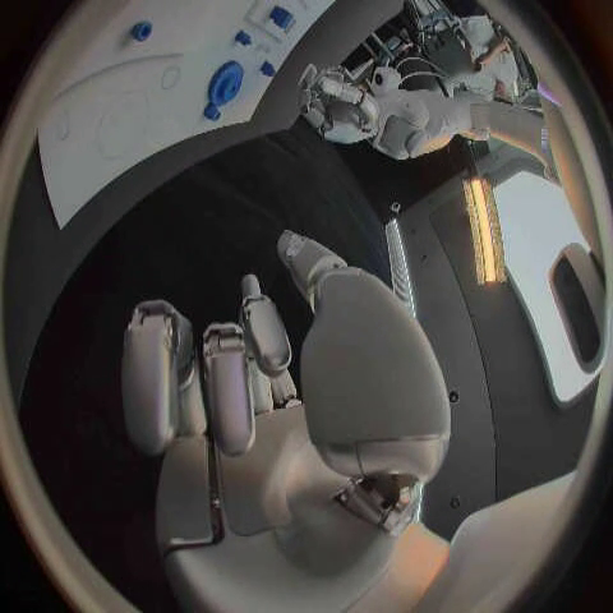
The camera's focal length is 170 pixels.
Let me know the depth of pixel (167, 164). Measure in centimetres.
18.7
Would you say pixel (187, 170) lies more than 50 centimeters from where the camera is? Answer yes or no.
No.
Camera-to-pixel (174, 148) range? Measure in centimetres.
17.7
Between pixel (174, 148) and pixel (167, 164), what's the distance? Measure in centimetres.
2.4
